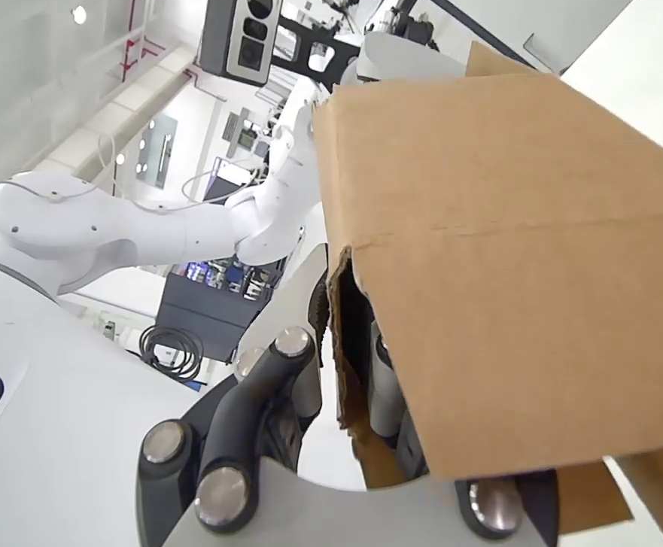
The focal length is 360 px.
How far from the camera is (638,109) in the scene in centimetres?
35.2

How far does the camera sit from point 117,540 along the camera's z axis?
10.79 inches

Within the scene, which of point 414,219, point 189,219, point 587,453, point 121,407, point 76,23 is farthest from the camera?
point 76,23

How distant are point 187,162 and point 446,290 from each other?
7289 mm

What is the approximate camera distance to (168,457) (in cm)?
6.9

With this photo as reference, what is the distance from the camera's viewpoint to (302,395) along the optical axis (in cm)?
8.6

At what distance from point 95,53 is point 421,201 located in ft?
26.802

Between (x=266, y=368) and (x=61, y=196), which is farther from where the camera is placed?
(x=61, y=196)

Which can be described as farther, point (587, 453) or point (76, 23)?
point (76, 23)

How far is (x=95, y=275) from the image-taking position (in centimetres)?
47.4

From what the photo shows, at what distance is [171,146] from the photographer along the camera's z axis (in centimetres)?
648.4

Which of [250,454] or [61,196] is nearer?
[250,454]

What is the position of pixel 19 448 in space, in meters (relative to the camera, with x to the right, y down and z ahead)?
(-0.212, 0.119, 0.258)

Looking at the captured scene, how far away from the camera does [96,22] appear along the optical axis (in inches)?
226.04

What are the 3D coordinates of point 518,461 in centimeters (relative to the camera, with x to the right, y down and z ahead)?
(2.9, 3.0, 5.4)

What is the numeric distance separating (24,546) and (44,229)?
0.293m

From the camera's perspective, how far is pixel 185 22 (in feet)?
20.846

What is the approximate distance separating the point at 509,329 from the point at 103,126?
748.9 cm

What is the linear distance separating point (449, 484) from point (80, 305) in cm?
606.5

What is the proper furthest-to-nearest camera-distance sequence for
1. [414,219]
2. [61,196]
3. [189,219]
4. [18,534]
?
[189,219] > [61,196] > [18,534] > [414,219]

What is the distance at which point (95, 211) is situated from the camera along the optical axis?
431 millimetres

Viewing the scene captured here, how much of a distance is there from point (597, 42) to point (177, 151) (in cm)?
706.6

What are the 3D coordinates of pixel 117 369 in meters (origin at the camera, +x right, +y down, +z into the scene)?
(-0.190, 0.085, 0.338)
